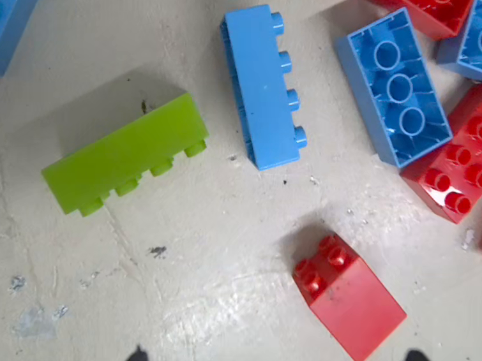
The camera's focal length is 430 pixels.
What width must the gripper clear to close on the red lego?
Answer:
roughly 3.2 cm
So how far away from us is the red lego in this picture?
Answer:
roughly 19.5 cm
